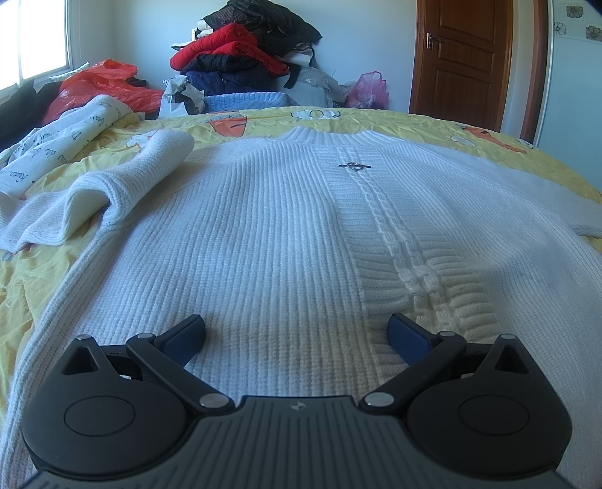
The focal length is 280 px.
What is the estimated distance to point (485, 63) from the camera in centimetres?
151.3

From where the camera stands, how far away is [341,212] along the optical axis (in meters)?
0.227

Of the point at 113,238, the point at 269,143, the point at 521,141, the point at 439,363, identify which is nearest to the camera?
the point at 439,363

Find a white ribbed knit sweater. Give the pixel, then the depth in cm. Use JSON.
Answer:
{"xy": [286, 233], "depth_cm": 20.2}

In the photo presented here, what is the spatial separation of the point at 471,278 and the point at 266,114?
0.487m

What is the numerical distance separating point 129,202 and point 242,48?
149.2cm

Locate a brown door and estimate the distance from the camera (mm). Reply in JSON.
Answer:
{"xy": [462, 56], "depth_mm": 1534}

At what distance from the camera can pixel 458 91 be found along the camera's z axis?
173.1 centimetres

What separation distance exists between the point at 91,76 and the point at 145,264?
86.9 centimetres

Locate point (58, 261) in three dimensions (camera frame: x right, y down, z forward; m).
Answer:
(-0.204, 0.009, 0.179)

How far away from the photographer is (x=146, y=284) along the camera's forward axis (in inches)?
6.28

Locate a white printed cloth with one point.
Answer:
(60,146)

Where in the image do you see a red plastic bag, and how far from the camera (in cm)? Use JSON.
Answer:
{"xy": [98, 83], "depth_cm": 59.6}

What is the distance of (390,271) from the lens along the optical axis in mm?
173

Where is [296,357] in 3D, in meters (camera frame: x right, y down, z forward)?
(0.000, 0.050, 0.127)

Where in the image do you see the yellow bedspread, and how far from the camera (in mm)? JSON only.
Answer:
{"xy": [500, 150], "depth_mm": 424}

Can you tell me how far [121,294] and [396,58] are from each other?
233.1 cm

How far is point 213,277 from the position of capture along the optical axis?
16.8cm

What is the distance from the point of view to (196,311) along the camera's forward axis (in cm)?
14.8

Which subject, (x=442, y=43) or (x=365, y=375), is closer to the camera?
(x=365, y=375)

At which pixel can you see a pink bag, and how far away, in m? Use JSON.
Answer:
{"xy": [368, 90], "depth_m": 1.657}

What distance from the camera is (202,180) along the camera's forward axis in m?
0.265

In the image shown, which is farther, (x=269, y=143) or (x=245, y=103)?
(x=245, y=103)
